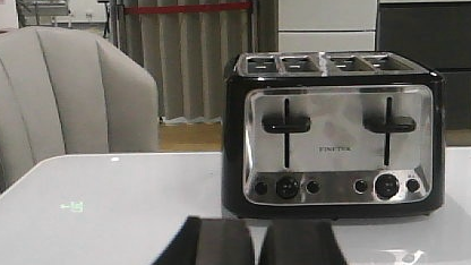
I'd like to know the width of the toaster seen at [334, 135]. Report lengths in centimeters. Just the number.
24.8
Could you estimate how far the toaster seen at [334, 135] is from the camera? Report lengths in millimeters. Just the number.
630
